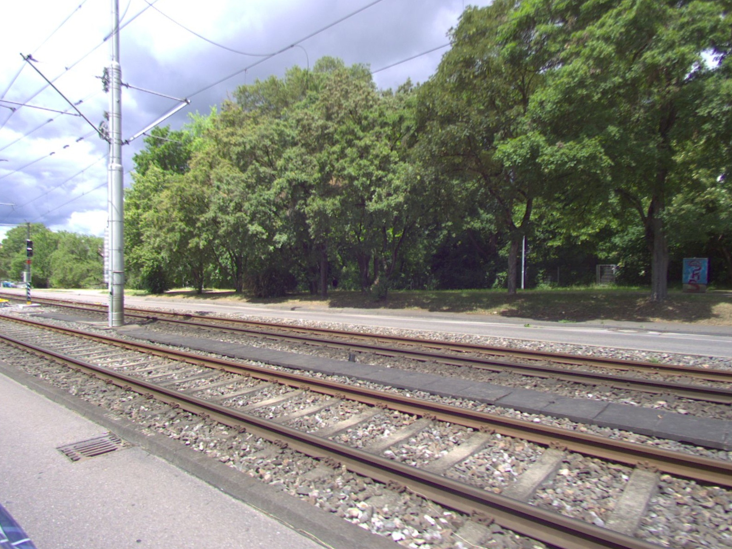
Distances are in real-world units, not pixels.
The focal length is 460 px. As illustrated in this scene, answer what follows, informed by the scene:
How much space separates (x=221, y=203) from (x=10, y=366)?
16.8 meters

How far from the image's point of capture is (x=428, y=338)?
403 inches

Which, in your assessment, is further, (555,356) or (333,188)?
(333,188)

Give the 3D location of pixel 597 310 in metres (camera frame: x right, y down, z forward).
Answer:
(7.47, 1.13, 15.19)

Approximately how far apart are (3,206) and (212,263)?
60.2 ft

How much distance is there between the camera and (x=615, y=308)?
15.1 meters

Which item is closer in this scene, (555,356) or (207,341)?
(555,356)

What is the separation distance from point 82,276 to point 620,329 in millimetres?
81619

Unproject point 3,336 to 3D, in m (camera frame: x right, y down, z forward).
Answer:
(-10.02, 1.65, 12.29)

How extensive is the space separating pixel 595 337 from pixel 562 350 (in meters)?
2.72

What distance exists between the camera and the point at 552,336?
1086 centimetres

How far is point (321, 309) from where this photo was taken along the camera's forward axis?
20587 millimetres

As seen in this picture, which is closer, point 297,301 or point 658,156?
point 658,156

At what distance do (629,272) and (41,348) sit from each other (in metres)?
28.1

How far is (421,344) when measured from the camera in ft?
31.2

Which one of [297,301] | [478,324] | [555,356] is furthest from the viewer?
[297,301]

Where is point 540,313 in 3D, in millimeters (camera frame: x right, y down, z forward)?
(5933, 1284, 15878)

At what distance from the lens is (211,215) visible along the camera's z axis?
960 inches

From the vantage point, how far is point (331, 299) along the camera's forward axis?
23.4 metres

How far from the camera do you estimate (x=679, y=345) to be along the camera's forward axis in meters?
9.26

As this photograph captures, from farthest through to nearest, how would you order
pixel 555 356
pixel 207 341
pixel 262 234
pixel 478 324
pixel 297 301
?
1. pixel 297 301
2. pixel 262 234
3. pixel 478 324
4. pixel 207 341
5. pixel 555 356

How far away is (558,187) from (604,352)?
873cm

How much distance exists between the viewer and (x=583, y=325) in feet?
43.9
